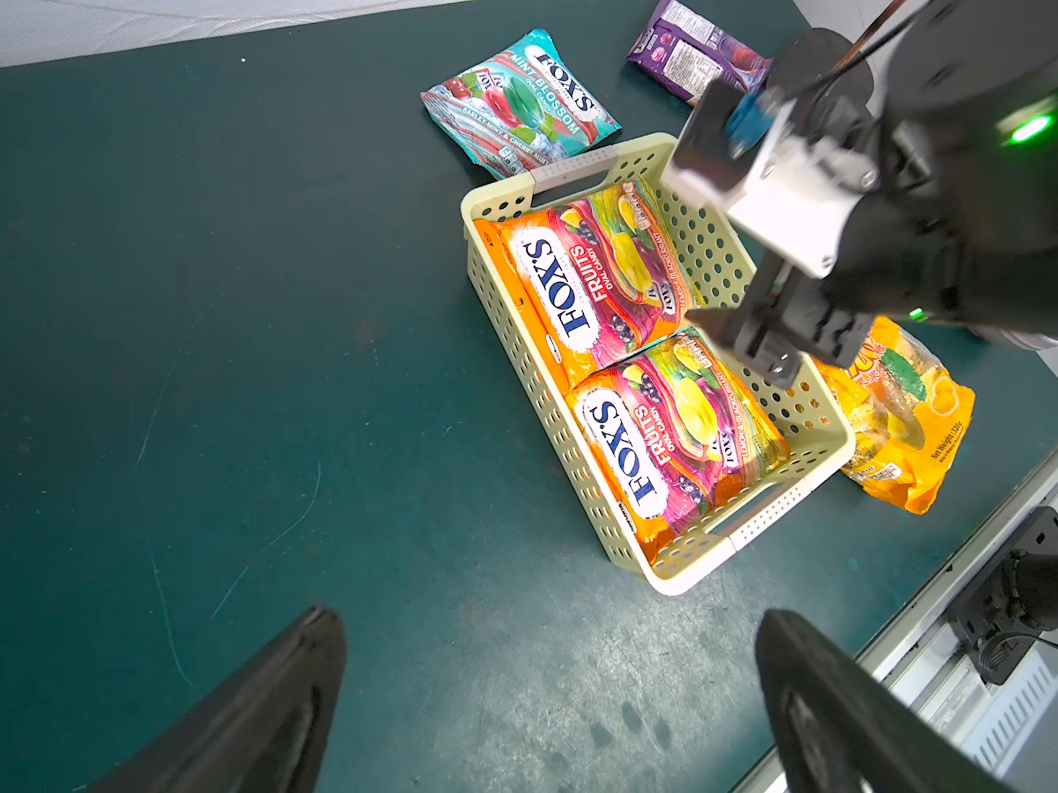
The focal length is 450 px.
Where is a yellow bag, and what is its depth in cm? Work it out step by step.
Pixel: (904, 406)
Edge pixels: (843, 471), (938, 360)
Span in the image = sqrt((938 - 843)^2 + (471 - 360)^2) = 146 px
True span ≈ 13.5 cm
Distance from the camera = focal length * true span / span in the image = 450 * 13.5 / 146 = 41.6 cm
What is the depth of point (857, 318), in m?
0.23
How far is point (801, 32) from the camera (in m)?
0.60
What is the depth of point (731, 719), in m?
0.34
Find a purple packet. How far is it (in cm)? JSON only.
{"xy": [684, 51], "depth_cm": 50.4}
